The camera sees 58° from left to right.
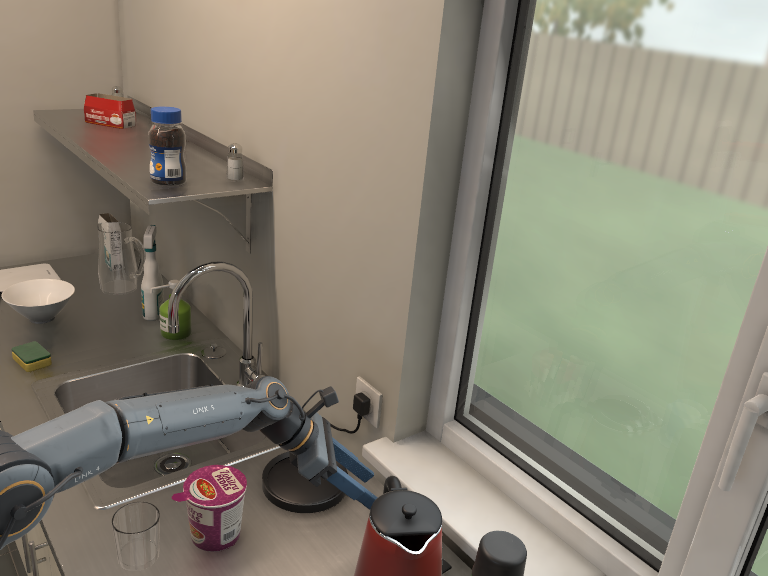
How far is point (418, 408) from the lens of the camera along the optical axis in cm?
144.8

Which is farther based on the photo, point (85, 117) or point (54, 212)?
point (54, 212)

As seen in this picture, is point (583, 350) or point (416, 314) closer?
point (416, 314)

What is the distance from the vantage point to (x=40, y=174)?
91.26 inches

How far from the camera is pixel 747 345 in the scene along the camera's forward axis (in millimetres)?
897

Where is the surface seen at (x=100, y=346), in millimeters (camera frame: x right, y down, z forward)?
(-782, 161, 1921)

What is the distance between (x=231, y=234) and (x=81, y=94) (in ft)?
2.858

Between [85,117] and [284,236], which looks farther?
[85,117]

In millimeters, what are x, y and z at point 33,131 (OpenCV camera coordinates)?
(-1136, -507, 2257)

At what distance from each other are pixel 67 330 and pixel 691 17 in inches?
93.79

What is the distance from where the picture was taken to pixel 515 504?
1.300 meters

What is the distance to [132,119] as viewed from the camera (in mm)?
2084

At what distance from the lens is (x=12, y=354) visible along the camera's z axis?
1813mm

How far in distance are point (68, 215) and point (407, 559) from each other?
1.879 meters

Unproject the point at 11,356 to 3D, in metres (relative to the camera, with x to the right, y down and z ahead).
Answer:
(-0.981, 0.180, 1.834)

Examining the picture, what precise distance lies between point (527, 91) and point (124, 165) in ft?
6.826

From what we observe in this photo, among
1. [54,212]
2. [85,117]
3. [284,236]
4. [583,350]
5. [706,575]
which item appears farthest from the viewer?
[583,350]

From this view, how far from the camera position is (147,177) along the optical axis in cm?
162.9

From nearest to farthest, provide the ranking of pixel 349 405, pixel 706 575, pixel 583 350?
1. pixel 706 575
2. pixel 349 405
3. pixel 583 350

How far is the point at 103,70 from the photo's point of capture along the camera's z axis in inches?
91.16

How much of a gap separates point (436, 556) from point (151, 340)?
1167 mm

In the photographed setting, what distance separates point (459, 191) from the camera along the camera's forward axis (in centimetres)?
127.1

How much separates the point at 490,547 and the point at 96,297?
1631 millimetres
